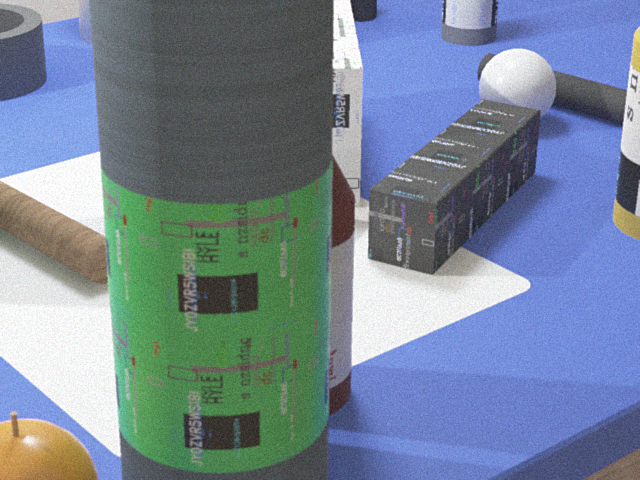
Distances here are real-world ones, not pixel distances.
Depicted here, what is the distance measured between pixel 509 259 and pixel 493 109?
0.437 feet

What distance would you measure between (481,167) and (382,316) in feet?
0.422

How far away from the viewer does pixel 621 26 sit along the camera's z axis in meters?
1.185

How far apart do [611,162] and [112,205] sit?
499mm

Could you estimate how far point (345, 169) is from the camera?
824mm

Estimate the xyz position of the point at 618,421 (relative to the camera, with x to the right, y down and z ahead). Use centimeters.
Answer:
(14.1, 8.6, 63.1)

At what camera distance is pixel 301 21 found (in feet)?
1.486

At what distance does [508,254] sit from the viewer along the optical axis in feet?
2.556

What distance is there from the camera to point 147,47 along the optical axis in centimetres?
44.7

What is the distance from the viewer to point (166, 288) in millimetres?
486

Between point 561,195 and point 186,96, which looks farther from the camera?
point 561,195

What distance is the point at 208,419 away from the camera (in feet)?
1.665

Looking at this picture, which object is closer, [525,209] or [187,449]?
[187,449]

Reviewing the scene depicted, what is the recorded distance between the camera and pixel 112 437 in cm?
60.9

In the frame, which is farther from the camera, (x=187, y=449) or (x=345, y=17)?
(x=345, y=17)

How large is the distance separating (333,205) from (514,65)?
0.390 metres

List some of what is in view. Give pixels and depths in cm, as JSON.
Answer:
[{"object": "box", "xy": [452, 186], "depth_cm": 75.4}]

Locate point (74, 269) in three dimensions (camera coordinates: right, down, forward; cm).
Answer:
(-13.7, 1.6, 74.5)
